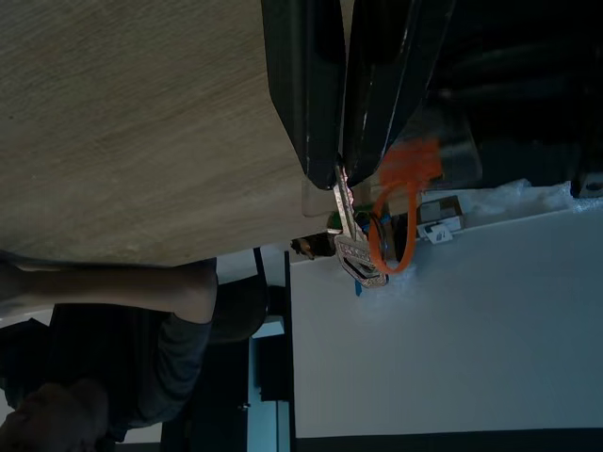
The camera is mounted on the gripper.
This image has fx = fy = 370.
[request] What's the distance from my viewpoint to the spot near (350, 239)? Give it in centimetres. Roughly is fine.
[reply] 11
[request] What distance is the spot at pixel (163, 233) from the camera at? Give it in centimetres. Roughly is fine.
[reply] 49
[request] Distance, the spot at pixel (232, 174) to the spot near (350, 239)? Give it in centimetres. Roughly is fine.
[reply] 28
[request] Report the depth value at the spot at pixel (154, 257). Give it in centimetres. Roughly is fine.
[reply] 56
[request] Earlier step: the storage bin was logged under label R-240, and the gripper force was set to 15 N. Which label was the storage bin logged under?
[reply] R-240
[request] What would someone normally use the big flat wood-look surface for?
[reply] It looks like a tabletop, normally used for putting things on and working at.
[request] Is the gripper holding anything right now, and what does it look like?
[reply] Yes, its dark jaw tips are pinching a thin metallic object that looks like a key, with an orange loop beside it.
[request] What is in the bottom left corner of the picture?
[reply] A person in dark clothing
